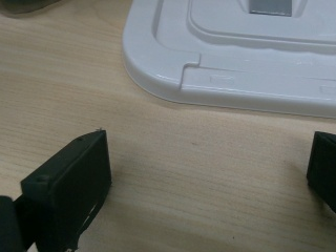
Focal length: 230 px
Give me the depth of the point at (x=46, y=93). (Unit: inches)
Approximately 5.0 inches.
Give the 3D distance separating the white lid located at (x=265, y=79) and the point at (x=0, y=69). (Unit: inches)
Approximately 5.8 inches.
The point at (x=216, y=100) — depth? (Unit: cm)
Approximately 11.0 centimetres.
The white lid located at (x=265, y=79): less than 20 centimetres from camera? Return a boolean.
True
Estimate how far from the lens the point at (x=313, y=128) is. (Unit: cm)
Approximately 10.6 centimetres.
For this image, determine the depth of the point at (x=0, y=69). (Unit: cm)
Approximately 13.9 centimetres.
